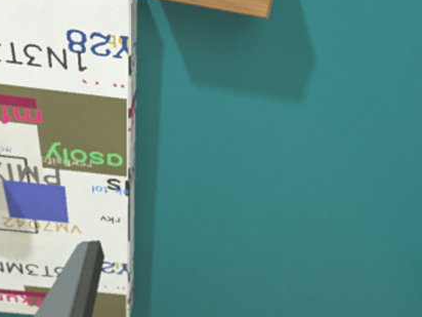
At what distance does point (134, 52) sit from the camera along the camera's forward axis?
267 mm

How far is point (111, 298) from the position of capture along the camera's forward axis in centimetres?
38.4

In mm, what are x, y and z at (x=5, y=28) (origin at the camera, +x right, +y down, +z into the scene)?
(-85, -54, 249)

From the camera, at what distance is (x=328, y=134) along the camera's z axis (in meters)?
0.299

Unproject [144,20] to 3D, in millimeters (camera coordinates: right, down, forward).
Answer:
(-29, -61, 261)

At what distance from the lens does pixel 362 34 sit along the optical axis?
0.846 feet

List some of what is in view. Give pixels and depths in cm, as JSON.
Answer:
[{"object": "book", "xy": [29, 128], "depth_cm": 28.7}]

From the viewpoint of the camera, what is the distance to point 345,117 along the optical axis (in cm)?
29.1

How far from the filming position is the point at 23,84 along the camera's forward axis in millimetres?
269

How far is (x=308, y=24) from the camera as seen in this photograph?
0.256 m

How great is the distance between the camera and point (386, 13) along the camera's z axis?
0.250 m
